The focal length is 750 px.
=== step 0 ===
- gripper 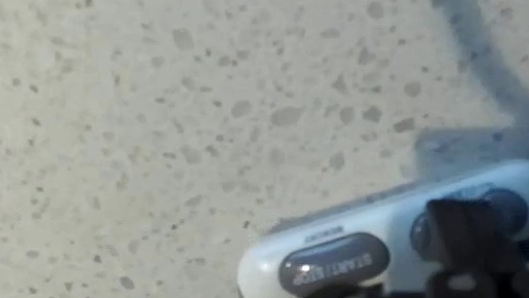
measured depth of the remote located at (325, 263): 17.8 centimetres
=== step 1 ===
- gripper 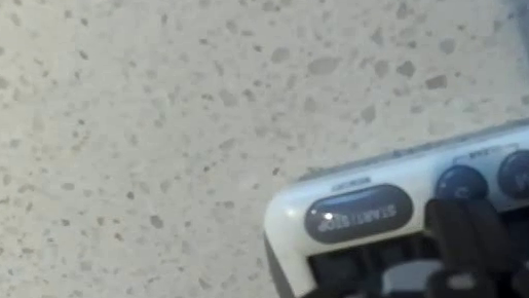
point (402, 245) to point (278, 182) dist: 3.6 centimetres
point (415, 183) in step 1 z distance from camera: 17.8 centimetres
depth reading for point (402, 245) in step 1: 18.4 centimetres
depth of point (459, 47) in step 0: 16.3 centimetres
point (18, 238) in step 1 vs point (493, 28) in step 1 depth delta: 4.3 centimetres
